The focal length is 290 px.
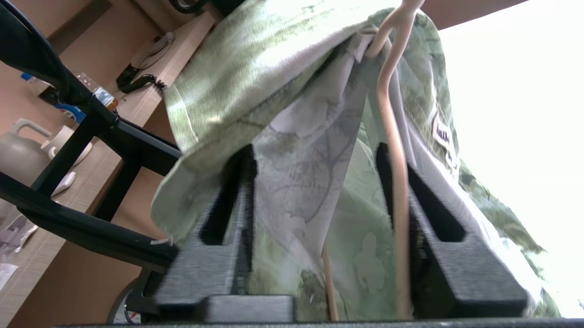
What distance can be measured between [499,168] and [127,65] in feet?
4.462

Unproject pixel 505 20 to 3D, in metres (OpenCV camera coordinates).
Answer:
(0.381, -0.260, 0.523)

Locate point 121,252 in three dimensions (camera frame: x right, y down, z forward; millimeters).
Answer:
(-126, 65, 213)

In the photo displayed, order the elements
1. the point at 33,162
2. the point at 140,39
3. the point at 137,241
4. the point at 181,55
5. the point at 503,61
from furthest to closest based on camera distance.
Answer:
the point at 140,39 > the point at 181,55 > the point at 33,162 > the point at 503,61 > the point at 137,241

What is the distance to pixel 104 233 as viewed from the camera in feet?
0.658

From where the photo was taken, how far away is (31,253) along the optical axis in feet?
2.155

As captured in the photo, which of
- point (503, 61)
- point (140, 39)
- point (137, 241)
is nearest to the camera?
point (137, 241)

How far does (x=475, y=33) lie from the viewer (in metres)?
0.540

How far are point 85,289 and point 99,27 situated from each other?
992 mm

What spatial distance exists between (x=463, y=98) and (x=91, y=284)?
126.7cm

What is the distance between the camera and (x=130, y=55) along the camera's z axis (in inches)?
49.17

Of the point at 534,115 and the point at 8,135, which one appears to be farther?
the point at 8,135

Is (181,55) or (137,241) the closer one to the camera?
(137,241)

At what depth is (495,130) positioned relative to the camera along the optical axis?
1.421 ft

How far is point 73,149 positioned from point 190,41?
1070mm

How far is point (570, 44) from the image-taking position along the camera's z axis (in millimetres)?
447

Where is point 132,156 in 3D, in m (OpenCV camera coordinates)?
(-0.143, -0.007, 0.260)

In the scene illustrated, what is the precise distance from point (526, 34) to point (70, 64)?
4.343 feet

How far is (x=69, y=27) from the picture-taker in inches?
41.50

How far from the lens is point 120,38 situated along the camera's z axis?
1217mm

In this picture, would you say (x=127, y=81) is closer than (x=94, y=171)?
No

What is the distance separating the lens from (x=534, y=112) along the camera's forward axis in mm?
419

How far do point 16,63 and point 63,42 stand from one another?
3.688ft
